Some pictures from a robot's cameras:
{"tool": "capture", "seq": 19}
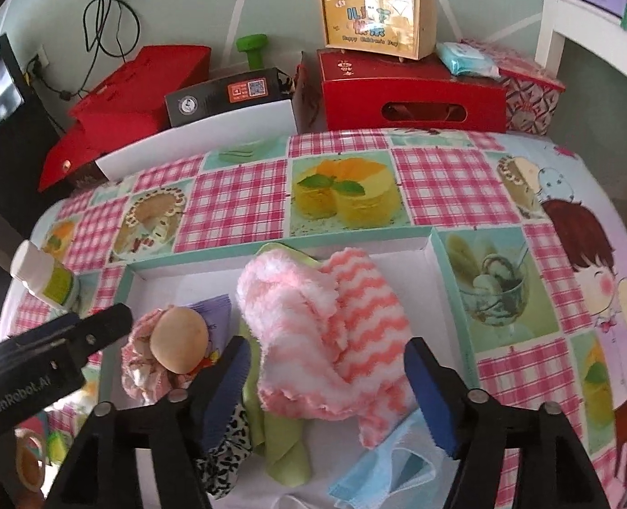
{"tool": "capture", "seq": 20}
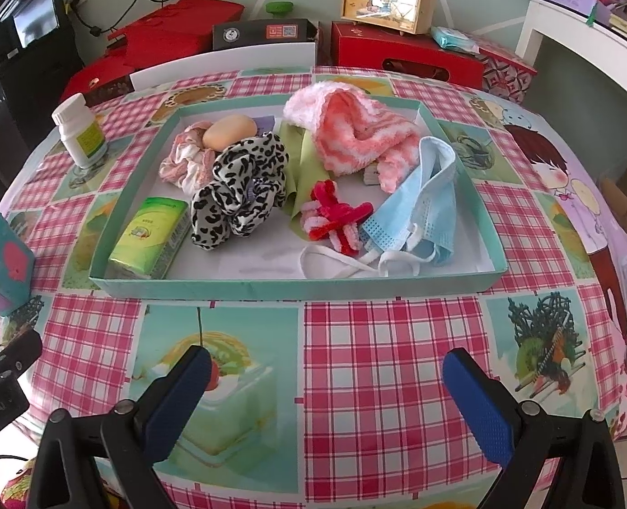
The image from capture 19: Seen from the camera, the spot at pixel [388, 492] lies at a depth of 0.099 meters.
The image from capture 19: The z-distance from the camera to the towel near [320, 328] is 0.144 meters.
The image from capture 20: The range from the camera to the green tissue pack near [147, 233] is 0.175 meters.
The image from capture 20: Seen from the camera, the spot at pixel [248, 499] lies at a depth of 0.104 meters.
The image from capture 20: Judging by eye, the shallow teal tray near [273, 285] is 0.155 meters from the camera.
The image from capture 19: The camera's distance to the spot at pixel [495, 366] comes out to 0.165 meters.
